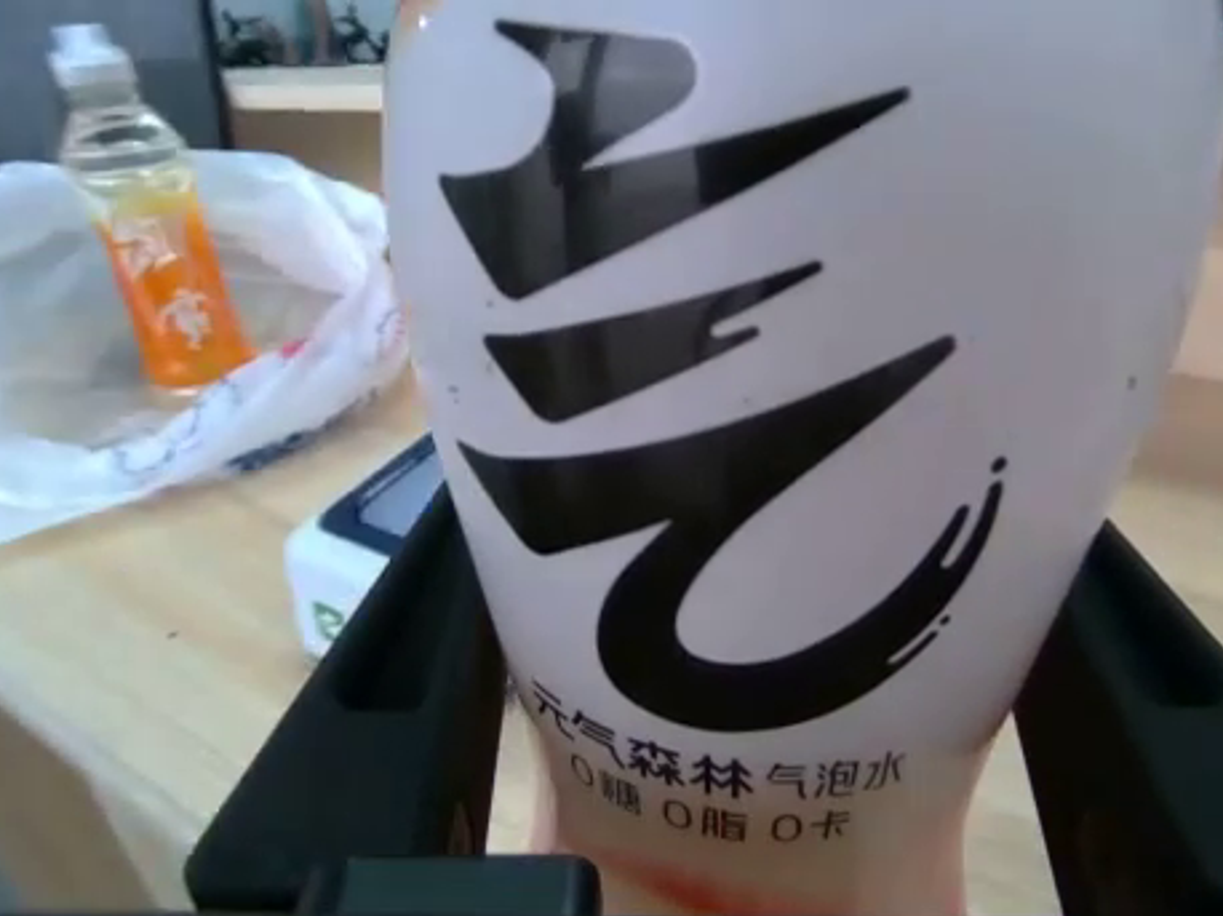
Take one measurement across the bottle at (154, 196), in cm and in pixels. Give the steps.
Real span ≈ 5.9 cm
Edge pixels: (98, 219), (192, 182)
Apparent span = √((192 - 98)² + (219 - 182)²) = 101 px
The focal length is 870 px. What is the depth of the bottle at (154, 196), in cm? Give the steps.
Distance from the camera = focal length · real span / apparent span = 870 · 5.9 / 101 = 50.8 cm
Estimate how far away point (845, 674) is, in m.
0.08
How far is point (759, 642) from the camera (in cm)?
7.4
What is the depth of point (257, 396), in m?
0.49
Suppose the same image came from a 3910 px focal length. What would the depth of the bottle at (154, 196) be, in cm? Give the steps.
Distance from the camera = focal length · real span / apparent span = 3910 · 5.9 / 101 = 228.4 cm
